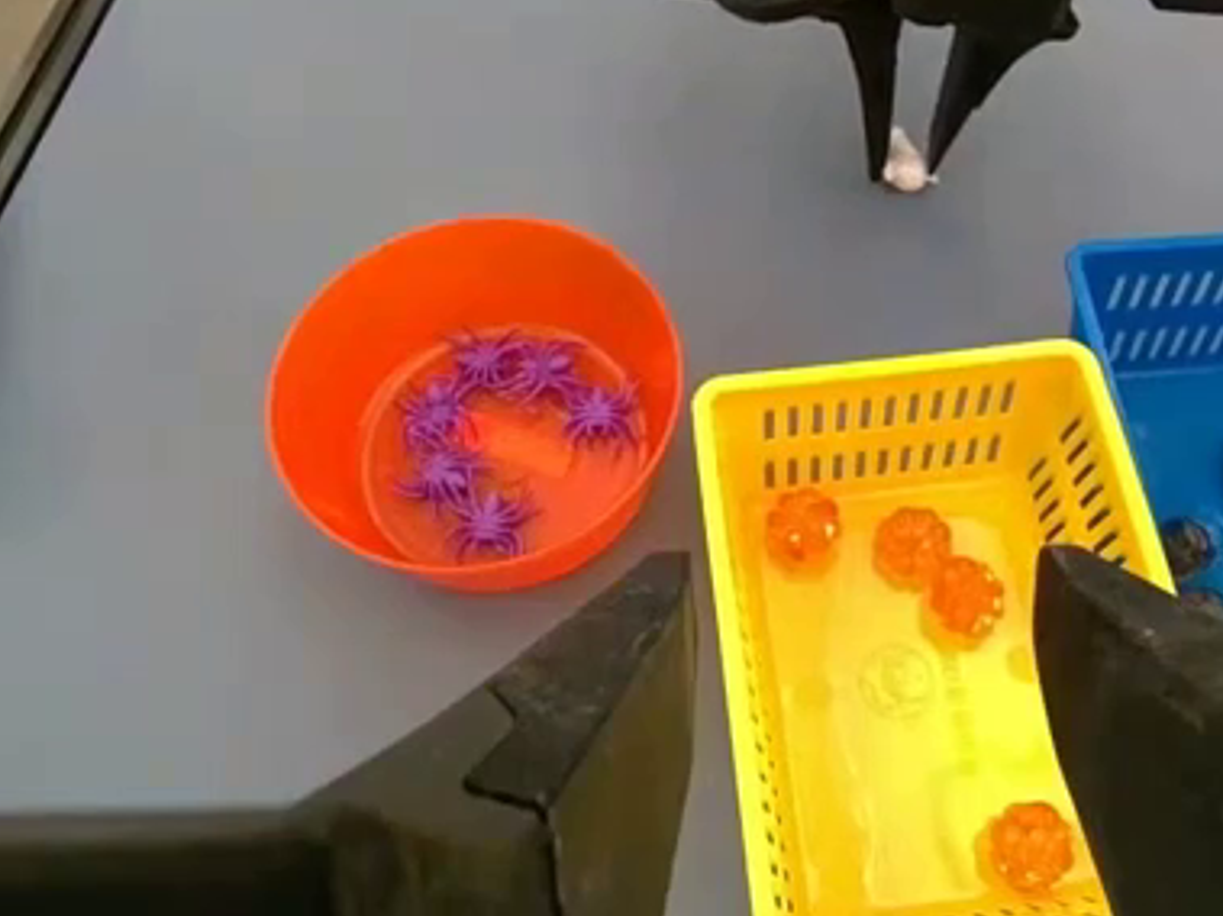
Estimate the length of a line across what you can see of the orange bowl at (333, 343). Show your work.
Actual size ≈ 11.5 cm
Opposite edges: (400, 569), (547, 225)
Size in the image = √((547 − 400)² + (569 − 225)²) = 374 px
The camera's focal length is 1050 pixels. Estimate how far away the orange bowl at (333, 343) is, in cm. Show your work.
Distance from the camera = focal length × actual size / size in the image = 1050 × 11.5 / 374 = 32.3 cm
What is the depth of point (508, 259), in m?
0.338
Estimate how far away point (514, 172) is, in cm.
39.7
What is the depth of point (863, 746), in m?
0.293
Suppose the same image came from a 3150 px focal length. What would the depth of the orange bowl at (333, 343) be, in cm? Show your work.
Distance from the camera = focal length × actual size / size in the image = 3150 × 11.5 / 374 = 96.9 cm
